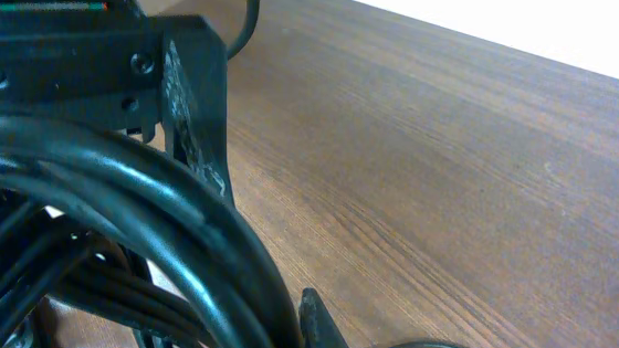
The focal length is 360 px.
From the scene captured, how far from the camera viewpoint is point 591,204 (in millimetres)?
389

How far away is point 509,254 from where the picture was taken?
36.9 centimetres

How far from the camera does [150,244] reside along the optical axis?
64 millimetres

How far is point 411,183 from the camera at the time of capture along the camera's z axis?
1.456 ft

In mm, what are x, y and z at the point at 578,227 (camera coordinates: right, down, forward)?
(276, 55, 377)

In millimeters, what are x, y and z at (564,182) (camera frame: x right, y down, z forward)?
(286, 10, 412)

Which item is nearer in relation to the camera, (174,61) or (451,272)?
(174,61)

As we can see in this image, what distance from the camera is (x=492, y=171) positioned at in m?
0.43

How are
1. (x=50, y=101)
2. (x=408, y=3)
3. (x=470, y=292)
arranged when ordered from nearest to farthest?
(x=50, y=101) → (x=470, y=292) → (x=408, y=3)

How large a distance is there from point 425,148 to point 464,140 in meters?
0.05

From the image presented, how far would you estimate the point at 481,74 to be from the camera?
1.804ft

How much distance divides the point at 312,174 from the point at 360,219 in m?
0.10

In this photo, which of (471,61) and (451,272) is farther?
(471,61)

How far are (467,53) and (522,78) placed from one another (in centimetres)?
9.8

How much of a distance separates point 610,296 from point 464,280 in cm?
12.1

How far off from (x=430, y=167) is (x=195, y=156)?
0.39 m

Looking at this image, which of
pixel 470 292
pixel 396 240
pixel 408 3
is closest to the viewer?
pixel 470 292

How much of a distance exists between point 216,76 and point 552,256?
0.38m

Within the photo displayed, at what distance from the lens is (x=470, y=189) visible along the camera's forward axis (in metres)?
0.43

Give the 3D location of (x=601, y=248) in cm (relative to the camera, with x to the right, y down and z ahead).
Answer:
(28.5, 7.2, 35.9)

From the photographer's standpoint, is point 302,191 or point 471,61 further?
point 471,61

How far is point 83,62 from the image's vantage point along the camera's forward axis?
0.11 metres

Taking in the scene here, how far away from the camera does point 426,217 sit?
412mm
